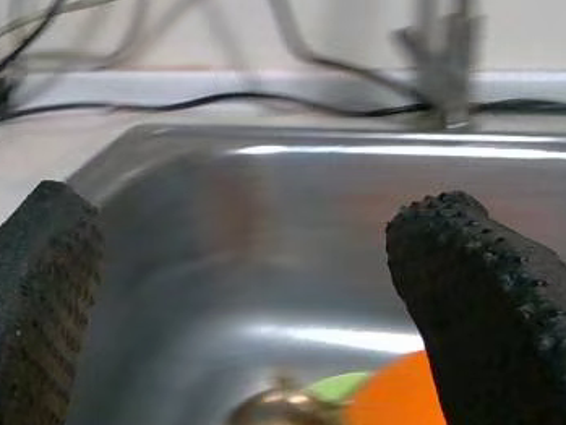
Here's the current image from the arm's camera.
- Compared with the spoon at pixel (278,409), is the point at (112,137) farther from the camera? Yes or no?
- yes
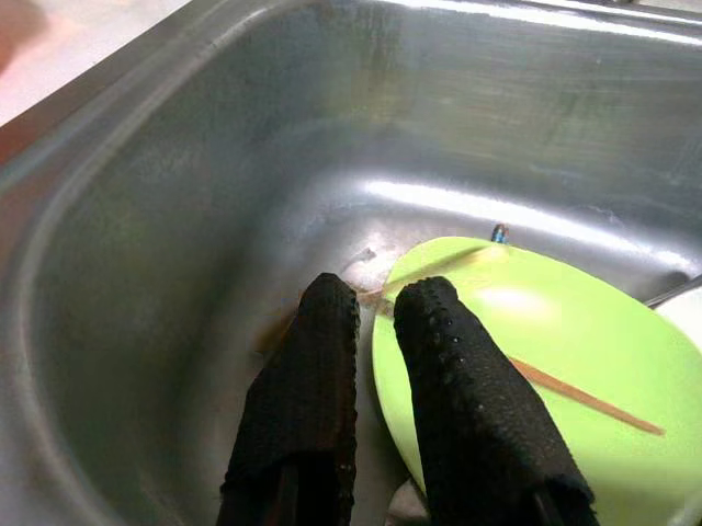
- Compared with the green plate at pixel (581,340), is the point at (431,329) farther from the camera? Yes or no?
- no
